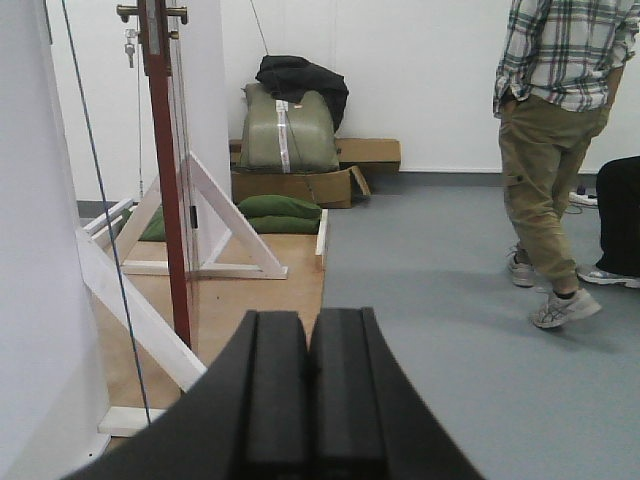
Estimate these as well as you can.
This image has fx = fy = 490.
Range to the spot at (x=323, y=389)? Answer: 8.8 cm
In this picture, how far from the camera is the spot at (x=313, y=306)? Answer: 196.2 cm
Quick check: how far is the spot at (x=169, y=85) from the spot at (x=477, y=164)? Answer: 286.3 cm
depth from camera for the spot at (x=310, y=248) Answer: 251.0 cm
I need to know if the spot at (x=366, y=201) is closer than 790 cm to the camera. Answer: yes
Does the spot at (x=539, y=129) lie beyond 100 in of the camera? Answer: no
